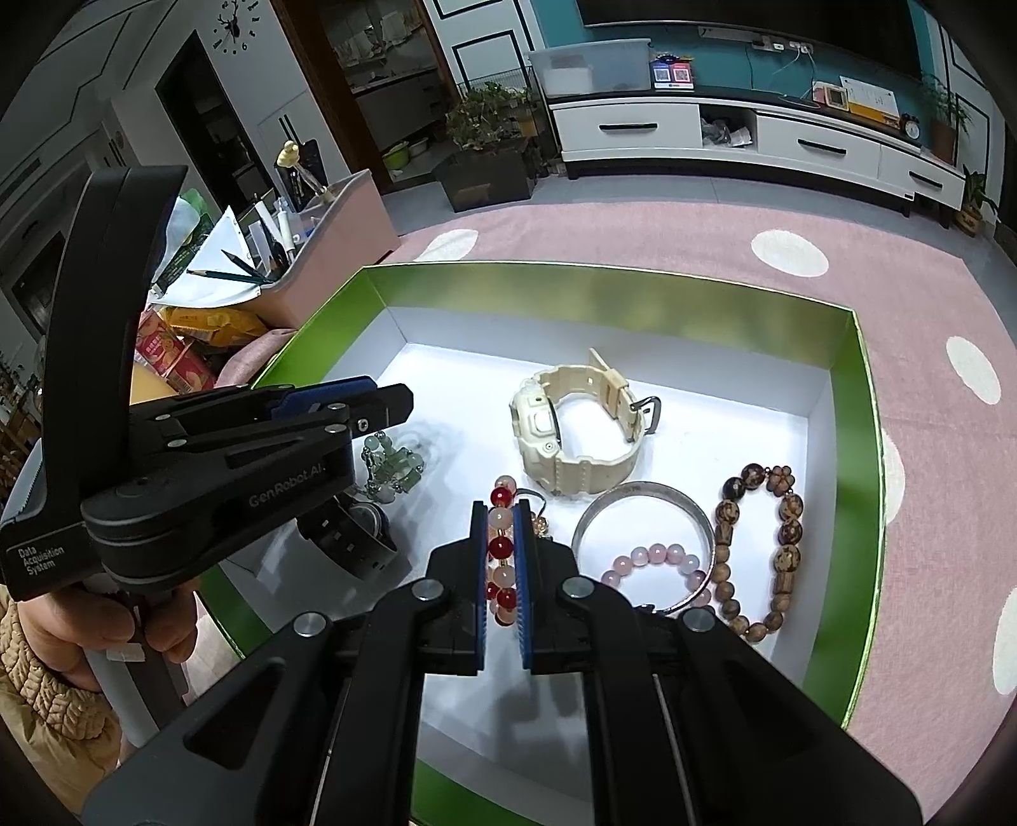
Operator: Between saying the box @ (757, 374) is on the photo's right and saying it is on the photo's left, which is accurate, the second or the first?
Robot: the first
Operator: If the box @ (757, 374) slid sideways at a constant speed, which way, left or right, would get it out of the photo sooner?
Robot: right
